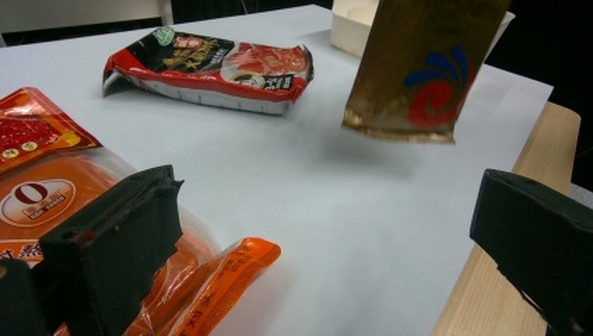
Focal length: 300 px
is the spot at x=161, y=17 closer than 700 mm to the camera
no
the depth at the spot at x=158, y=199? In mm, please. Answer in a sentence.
The range from the camera to the spot at x=158, y=199 is 74 mm.
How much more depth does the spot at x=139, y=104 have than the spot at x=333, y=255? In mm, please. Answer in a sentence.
The spot at x=139, y=104 is more remote from the camera than the spot at x=333, y=255 by 101 mm.
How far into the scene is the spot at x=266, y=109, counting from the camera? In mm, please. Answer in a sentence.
Seen from the camera, the spot at x=266, y=109 lies at a depth of 296 mm.
